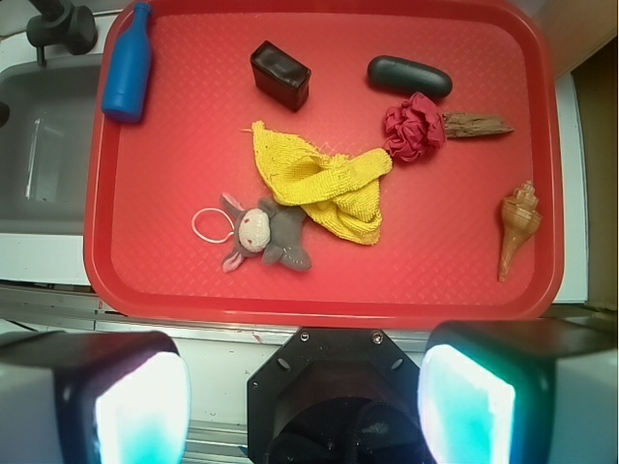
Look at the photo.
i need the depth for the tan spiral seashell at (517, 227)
264 mm
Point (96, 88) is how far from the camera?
305 mm
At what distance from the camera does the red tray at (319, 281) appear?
285 mm
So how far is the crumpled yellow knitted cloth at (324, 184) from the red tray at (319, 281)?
91 mm
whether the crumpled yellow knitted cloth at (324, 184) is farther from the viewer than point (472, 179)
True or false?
false
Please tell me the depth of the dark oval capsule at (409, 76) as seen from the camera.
274 mm
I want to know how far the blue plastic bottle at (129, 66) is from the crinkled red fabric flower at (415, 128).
256 mm
